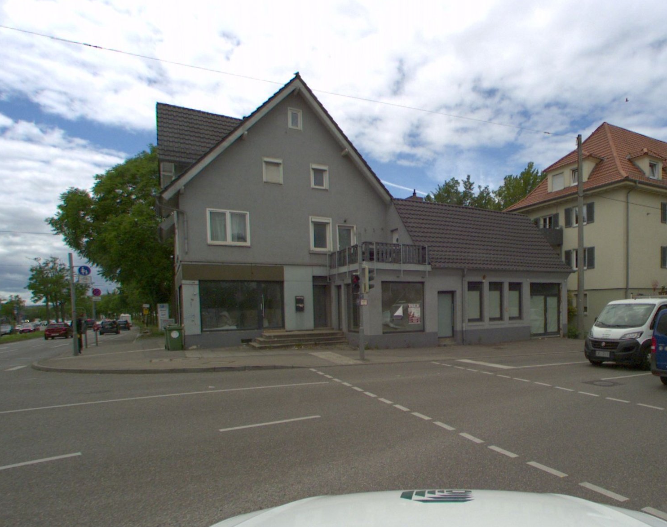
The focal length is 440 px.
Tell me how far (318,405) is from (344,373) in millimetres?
4107

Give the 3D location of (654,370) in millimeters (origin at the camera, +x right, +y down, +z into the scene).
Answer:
(6912, 2210, 8029)

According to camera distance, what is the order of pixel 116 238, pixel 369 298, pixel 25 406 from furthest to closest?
pixel 116 238 → pixel 369 298 → pixel 25 406

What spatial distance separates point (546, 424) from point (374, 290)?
40.3 feet

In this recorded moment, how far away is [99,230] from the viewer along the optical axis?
3467cm

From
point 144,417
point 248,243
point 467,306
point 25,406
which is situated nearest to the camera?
point 144,417

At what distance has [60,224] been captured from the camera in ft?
119

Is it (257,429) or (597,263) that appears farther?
(597,263)

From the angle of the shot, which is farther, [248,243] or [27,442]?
[248,243]

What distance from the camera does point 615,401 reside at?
7102mm

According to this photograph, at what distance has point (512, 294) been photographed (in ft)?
67.3

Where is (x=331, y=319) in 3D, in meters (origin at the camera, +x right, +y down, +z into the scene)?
(0.01, 2.76, 22.11)

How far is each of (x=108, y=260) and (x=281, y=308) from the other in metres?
18.8

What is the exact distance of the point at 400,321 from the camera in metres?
21.4

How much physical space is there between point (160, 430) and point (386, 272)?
41.4 ft

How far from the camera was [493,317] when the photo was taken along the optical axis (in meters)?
20.0

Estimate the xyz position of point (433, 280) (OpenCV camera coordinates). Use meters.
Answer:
(4.40, 0.70, 18.83)

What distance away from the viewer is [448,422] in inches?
240

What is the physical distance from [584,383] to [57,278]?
80717mm

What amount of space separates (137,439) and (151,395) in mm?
3646

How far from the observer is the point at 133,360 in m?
15.8

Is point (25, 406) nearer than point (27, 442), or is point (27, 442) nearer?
point (27, 442)

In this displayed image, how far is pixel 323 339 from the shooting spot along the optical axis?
19.7 m
